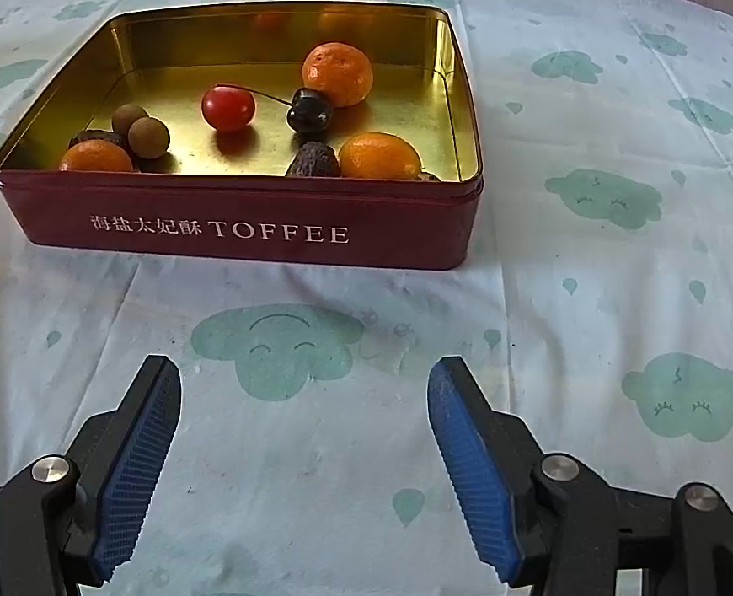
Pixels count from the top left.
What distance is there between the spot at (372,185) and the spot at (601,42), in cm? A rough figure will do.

around 32 centimeters

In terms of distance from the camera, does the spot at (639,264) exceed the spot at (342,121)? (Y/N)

N

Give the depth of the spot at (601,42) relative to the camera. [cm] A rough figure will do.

around 38 centimeters

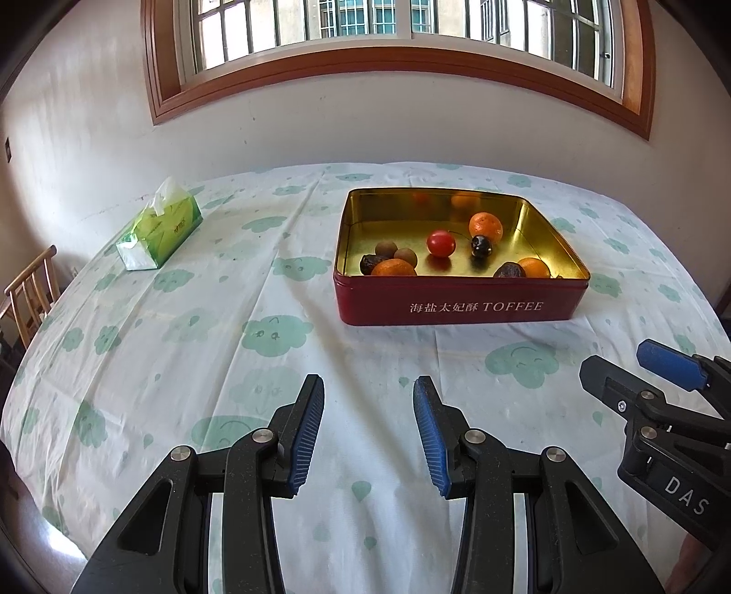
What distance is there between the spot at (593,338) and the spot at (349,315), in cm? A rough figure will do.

around 24 centimeters

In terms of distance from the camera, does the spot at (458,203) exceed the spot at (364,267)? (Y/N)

Y

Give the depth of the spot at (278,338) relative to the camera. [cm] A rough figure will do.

around 23 centimeters

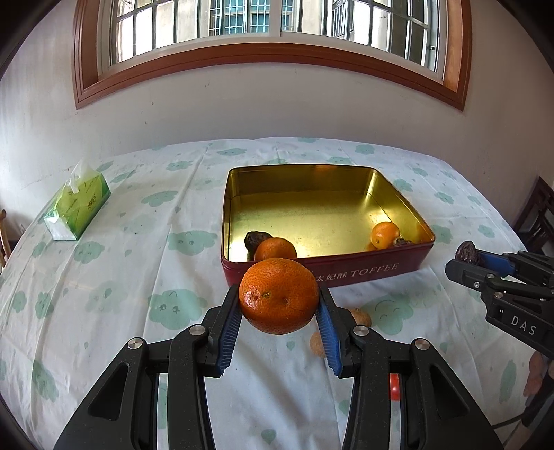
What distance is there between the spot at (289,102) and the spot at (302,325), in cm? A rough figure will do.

around 64 centimeters

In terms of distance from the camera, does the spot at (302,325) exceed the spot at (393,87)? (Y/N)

N

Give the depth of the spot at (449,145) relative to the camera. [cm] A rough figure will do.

around 64 centimeters

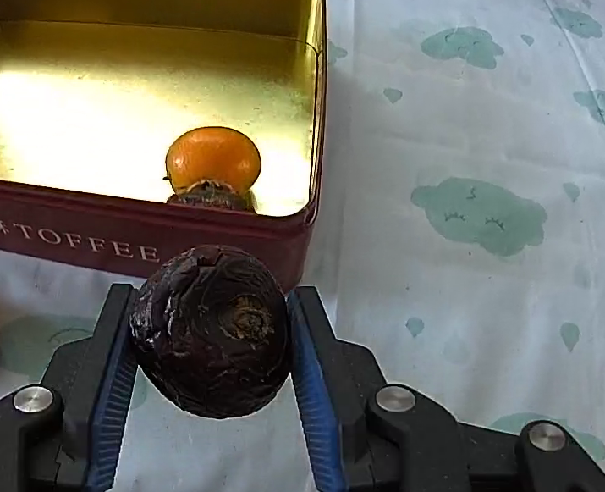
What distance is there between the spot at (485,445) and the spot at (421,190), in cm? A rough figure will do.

around 18 centimeters

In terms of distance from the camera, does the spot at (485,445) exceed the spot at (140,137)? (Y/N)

N

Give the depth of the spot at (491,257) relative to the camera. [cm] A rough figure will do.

around 23 centimeters

